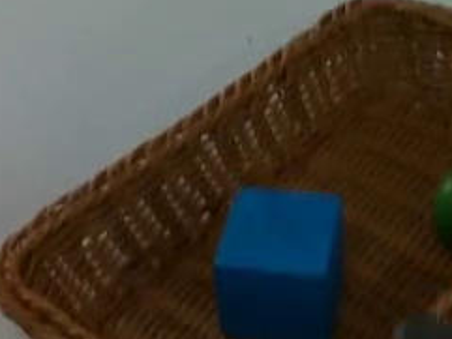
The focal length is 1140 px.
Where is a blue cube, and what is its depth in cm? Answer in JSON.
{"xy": [278, 261], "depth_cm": 49.5}
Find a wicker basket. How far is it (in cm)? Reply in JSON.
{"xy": [398, 90], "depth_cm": 66.5}
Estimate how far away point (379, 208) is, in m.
0.594
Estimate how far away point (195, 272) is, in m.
0.565
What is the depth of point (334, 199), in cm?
52.4
